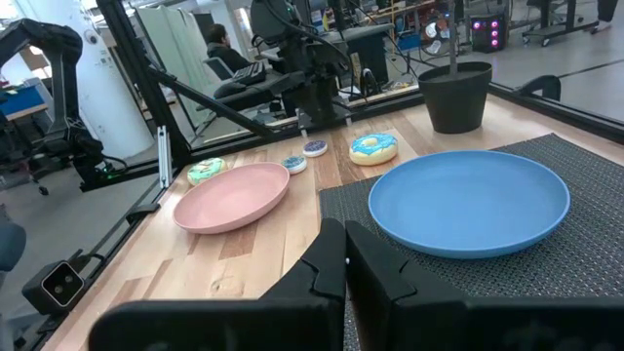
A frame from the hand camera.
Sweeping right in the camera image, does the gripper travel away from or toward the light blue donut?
toward
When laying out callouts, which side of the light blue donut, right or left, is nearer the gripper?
left
